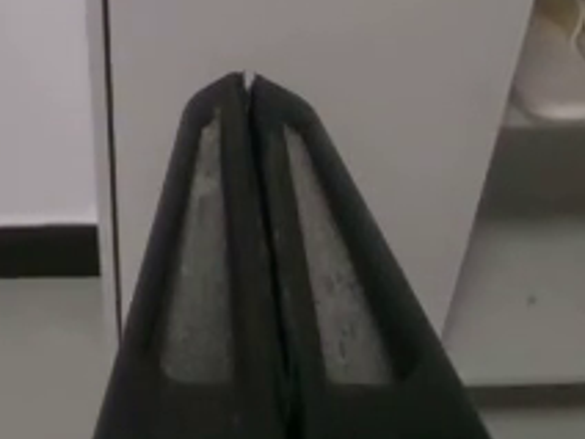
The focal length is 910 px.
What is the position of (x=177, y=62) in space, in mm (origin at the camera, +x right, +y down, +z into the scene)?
(-63, -86, 488)

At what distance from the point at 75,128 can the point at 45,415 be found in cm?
26.8

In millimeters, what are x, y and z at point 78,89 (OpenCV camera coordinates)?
(-196, -119, 806)

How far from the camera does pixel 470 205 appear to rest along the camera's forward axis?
1.979 feet

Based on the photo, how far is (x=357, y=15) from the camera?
1.619ft

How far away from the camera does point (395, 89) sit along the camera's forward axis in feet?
1.747

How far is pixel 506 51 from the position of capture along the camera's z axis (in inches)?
20.83

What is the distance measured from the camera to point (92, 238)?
91.0 centimetres

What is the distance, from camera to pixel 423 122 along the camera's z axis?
0.553 meters

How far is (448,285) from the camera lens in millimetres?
655

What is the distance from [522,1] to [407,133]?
0.102 metres

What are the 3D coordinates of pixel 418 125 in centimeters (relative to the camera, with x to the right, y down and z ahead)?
(7.3, -5.7, 55.4)

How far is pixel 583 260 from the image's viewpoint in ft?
2.798

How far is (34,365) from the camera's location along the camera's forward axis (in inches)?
34.14
